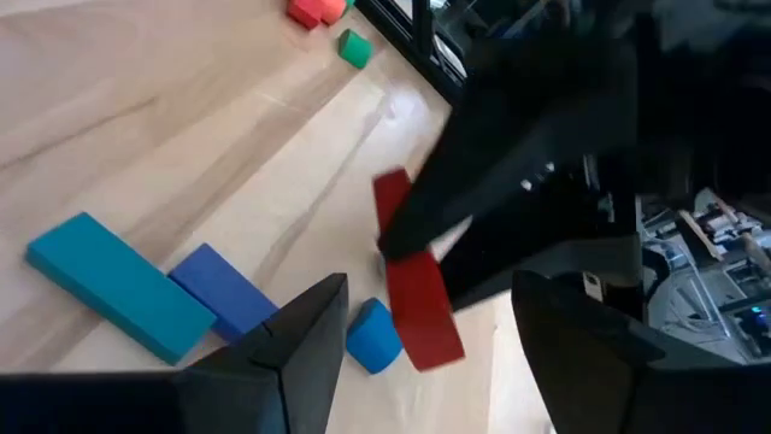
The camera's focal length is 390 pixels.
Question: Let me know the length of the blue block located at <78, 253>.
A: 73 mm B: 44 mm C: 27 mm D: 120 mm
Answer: A

